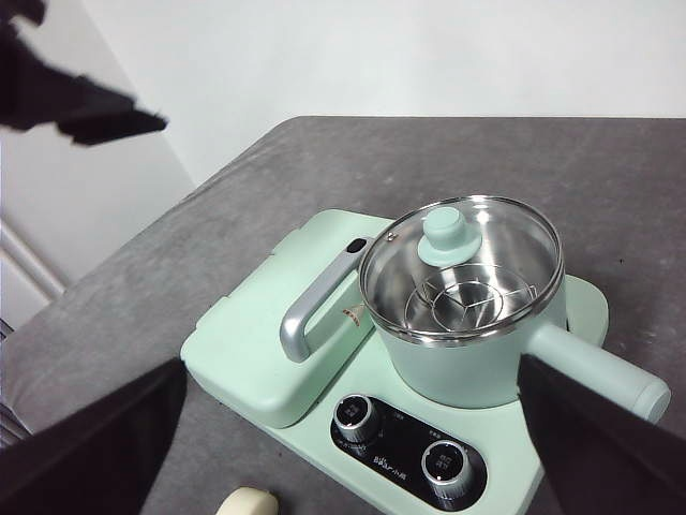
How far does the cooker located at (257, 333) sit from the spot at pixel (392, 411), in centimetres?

15.8 cm

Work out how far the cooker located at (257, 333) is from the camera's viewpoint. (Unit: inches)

18.8 in

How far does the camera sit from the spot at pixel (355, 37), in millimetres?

889 mm

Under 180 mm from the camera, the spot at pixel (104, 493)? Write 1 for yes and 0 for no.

1

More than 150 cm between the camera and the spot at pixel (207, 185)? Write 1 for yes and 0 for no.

0

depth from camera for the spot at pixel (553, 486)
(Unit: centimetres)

10.5 cm

